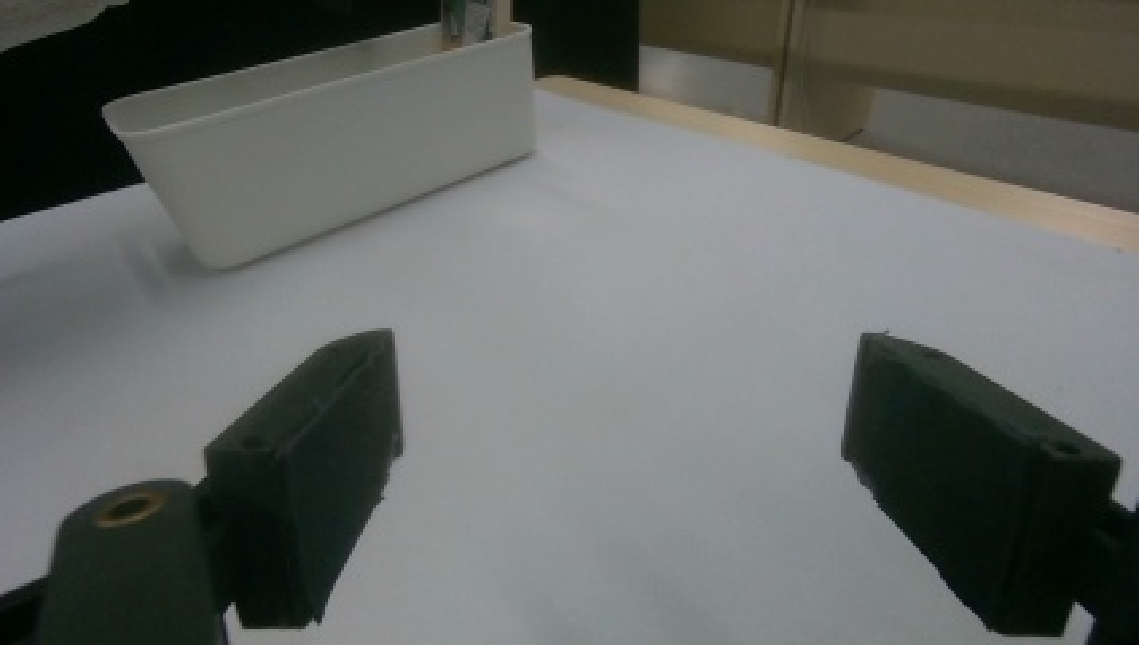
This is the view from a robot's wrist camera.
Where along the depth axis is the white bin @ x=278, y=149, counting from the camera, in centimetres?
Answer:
It's 35.3 cm away.
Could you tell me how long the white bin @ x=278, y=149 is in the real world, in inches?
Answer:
Probably 10.0 in.
